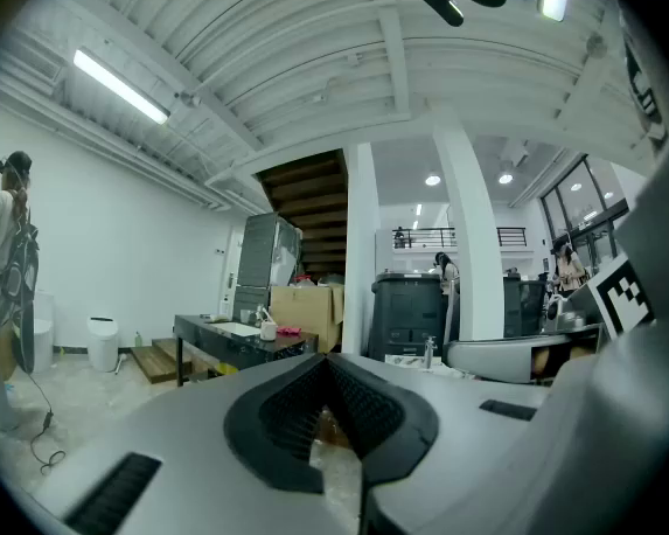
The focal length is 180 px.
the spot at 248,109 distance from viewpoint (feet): 4.3
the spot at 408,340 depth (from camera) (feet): 4.1
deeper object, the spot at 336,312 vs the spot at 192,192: spot at 192,192
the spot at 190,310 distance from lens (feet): 8.0
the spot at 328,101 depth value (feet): 4.3
